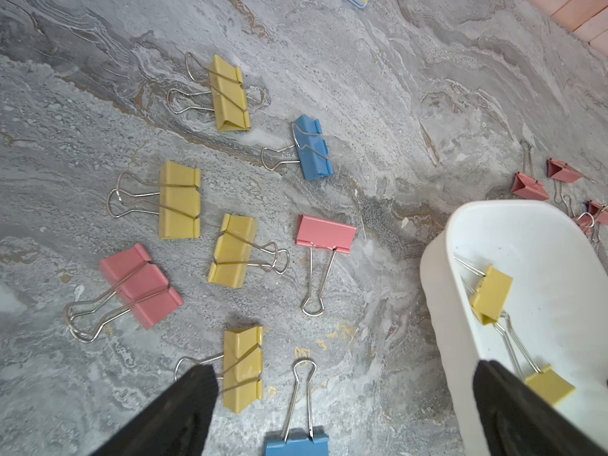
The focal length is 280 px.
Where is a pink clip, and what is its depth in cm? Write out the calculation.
Pixel: (148, 281)
Edge pixels: (117, 253), (165, 316)
Apparent size = √((165 − 117)² + (316 − 253)²) = 79 px
True size ≈ 4.9 cm
Distance = focal length × true size ÷ apparent size = 280 × 4.9 ÷ 79 = 17.4 cm
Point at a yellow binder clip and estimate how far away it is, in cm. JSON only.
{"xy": [178, 204], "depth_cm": 19.6}
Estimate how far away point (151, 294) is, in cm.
18.2
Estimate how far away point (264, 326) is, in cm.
22.2
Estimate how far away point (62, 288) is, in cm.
17.7
